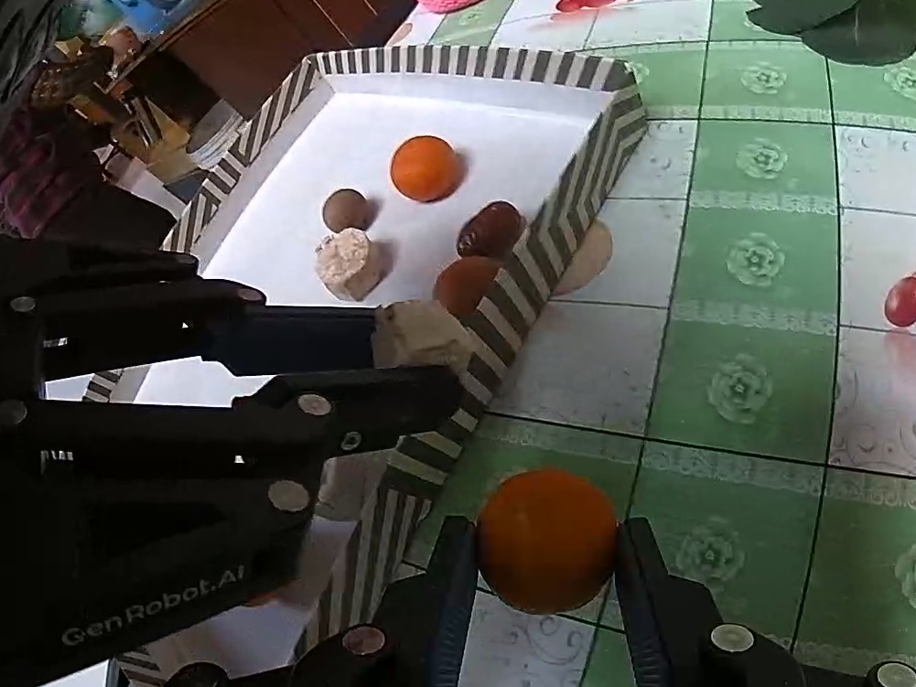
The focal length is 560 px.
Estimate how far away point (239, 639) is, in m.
0.20
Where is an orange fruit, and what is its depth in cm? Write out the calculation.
Pixel: (550, 528)
Edge pixels: (547, 467), (547, 613)
Size in pixels = 613 - 467 = 146 px
Physical size ≈ 3.1 cm
Depth = focal length * physical size / size in pixels = 560 * 3.1 / 146 = 11.9 cm
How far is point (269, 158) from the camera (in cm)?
29.9
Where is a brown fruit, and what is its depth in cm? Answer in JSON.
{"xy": [463, 281], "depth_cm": 19.3}
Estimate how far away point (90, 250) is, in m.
0.11
